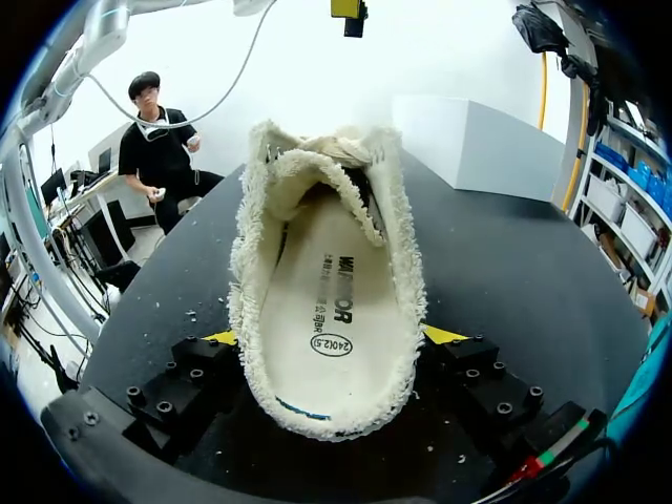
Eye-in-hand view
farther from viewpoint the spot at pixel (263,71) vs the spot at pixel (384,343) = The spot at pixel (263,71)
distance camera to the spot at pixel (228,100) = 105 centimetres
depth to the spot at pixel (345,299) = 11 centimetres
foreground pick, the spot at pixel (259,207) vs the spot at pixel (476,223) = The spot at pixel (259,207)
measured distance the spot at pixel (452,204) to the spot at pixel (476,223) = 5 centimetres
